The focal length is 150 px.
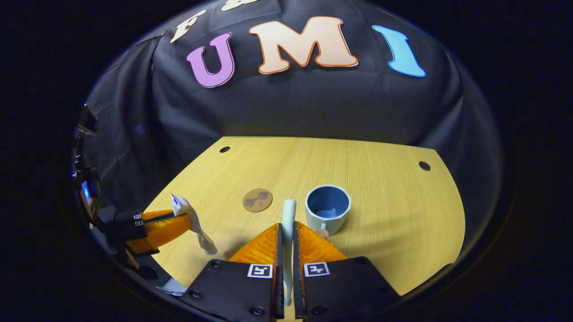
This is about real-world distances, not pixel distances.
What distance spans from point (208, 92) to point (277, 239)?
709 mm

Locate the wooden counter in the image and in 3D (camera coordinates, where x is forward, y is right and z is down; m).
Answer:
(380, 214), at (0.264, 0.219, 0.133)

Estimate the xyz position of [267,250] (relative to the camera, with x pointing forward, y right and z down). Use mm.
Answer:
(84, -14, 69)

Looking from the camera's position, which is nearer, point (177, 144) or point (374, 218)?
point (374, 218)

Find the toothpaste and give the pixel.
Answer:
[194, 226]

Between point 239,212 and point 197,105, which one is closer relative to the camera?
point 239,212

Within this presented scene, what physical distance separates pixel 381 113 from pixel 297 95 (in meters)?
0.333

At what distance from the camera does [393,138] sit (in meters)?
0.477

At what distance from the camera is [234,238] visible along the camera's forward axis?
27.4 cm

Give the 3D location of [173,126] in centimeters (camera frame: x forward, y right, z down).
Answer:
(59.3, -64.7, -24.6)

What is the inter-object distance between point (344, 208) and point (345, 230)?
7.8 centimetres

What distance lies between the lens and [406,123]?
15.99 inches

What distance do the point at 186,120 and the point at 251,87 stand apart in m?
0.416

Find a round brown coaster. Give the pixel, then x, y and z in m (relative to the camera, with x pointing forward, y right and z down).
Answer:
(257, 200), at (0.365, -0.078, 0.107)

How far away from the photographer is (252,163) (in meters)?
0.520

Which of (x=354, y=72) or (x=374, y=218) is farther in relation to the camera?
(x=354, y=72)

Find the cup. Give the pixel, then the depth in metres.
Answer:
(327, 209), 0.289 metres

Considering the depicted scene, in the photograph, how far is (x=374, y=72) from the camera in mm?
326

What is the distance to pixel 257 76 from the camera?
0.452 metres

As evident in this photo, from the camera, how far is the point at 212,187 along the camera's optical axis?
1.420 ft

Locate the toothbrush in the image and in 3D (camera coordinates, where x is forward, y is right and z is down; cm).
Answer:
[288,214], at (14.0, 0.2, 5.9)

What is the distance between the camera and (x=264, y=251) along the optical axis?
83 millimetres
